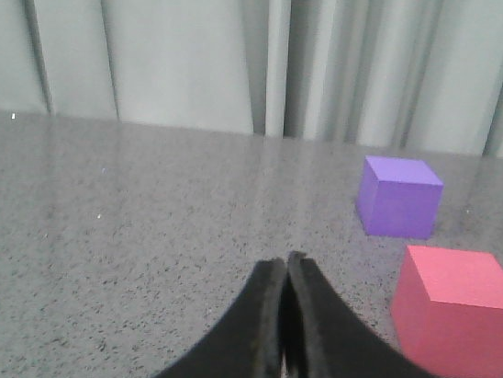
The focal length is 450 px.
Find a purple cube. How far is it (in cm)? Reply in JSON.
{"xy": [400, 190], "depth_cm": 41.4}
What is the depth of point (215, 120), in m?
0.67
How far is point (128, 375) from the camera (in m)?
0.26
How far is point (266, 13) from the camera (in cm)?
62.5
